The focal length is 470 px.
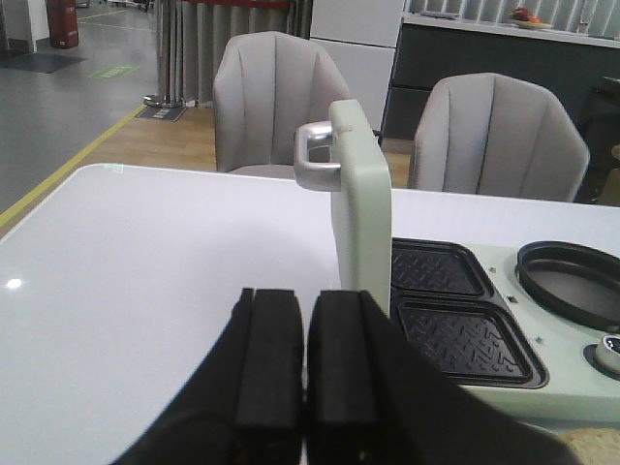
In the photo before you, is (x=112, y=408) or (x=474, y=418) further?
(x=112, y=408)

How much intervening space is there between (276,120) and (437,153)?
0.652 m

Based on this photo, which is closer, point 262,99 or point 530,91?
point 530,91

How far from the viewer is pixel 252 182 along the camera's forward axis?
0.885 meters

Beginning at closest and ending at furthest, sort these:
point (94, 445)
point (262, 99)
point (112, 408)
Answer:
1. point (94, 445)
2. point (112, 408)
3. point (262, 99)

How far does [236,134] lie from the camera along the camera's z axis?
1647 mm

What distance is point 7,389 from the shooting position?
422mm

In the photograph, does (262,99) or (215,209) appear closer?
(215,209)

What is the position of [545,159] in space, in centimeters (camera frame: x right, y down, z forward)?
(65.6, -14.4, 133.7)

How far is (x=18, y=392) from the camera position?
1.379ft

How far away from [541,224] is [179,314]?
2.152 feet

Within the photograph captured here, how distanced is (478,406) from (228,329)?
0.049 m

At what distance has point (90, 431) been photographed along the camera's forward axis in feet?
1.294

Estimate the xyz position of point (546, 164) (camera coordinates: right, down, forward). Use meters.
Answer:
(0.658, -0.130, 1.335)

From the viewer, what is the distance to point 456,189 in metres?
1.421

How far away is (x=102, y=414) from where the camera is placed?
0.411 meters

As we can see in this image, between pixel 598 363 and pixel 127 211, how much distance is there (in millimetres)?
637

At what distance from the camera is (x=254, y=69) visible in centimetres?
164.5

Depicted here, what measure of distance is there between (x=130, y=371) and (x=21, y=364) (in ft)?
0.327

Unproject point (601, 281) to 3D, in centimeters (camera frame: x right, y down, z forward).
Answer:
(36.0, 8.7, 59.4)

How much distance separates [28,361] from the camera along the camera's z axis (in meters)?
0.452

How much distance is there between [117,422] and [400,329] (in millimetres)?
265

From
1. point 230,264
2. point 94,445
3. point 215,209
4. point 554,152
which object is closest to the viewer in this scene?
point 94,445
